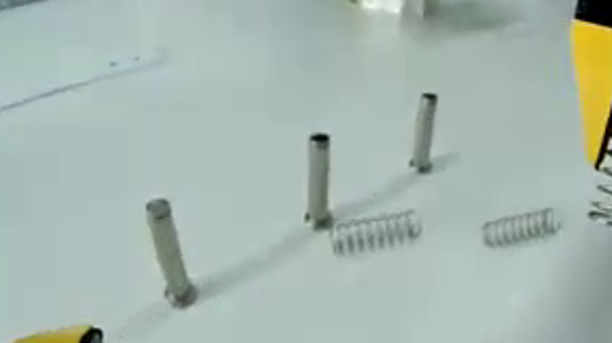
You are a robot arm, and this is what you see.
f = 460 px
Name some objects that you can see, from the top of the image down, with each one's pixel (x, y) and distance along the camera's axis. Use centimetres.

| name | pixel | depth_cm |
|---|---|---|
| metal cylindrical pin | [424, 124] | 31.5 |
| metal cylindrical pin | [317, 213] | 26.6 |
| metal cylindrical pin | [181, 291] | 20.4 |

